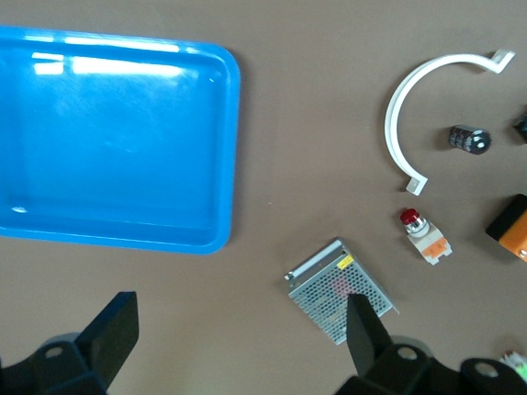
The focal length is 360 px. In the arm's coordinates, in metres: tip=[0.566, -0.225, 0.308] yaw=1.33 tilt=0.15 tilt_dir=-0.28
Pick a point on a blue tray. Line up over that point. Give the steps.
Blue tray: at (103, 135)
Spot straight below the gripper: (257, 169)
Gap right in the image ≈ -0.199 m
Gap up in the image ≈ 0.049 m
Image right, in the arm's axes = (cos(yaw), sin(yaw)) = (cos(1.33), sin(1.33)) = (0.238, 0.971)
Image up, in the arm's axes = (-sin(yaw), cos(yaw)) = (-0.971, 0.238)
Move = gap right × image right + gap up × image up = -0.199 × (0.238, 0.971) + 0.049 × (-0.971, 0.238) = (-0.095, -0.182) m
Goal = tip + move = (0.566, -0.225) + (-0.095, -0.182) = (0.471, -0.407) m
Distance to move = √((-0.095)² + (-0.182)²) = 0.205 m
Lined up before the move (within 0.02 m)? 0.205 ≥ 0.02, so no
